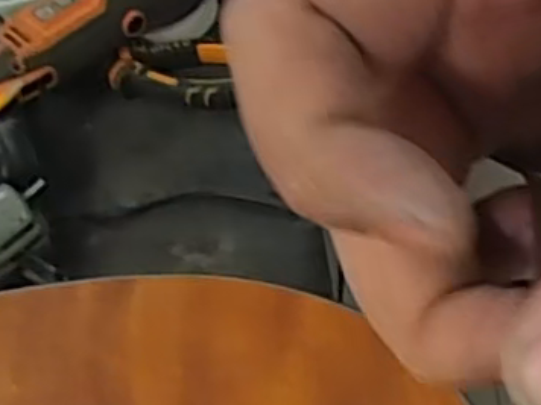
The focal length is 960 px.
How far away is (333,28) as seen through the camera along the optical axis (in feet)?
0.415

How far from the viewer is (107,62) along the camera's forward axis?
0.640m

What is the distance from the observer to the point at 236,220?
0.575 metres

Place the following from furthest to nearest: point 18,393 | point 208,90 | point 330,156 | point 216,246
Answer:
point 208,90 → point 216,246 → point 18,393 → point 330,156

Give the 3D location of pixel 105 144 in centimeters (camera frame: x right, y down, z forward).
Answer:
(-10.7, -3.7, 62.6)

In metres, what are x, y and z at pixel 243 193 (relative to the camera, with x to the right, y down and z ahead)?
(-0.016, -0.005, 0.578)

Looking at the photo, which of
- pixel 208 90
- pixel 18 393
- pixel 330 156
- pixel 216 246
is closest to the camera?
pixel 330 156

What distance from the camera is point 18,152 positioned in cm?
55.4

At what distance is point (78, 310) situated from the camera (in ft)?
1.340

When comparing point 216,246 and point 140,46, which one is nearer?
point 216,246

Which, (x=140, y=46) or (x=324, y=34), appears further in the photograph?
(x=140, y=46)

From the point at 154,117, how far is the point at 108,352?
10.55 inches

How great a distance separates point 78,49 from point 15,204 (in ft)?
0.404

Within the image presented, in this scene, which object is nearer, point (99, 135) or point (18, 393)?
point (18, 393)

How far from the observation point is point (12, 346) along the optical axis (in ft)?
1.320

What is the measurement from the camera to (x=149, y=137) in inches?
24.68

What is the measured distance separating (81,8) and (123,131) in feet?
0.271

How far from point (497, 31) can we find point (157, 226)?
0.457m

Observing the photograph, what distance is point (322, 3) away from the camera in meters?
0.126

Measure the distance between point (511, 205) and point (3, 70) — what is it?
1.595ft

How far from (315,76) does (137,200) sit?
480 mm

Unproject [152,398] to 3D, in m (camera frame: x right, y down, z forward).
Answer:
(-0.046, 0.077, 0.379)

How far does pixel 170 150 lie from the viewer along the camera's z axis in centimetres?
61.3
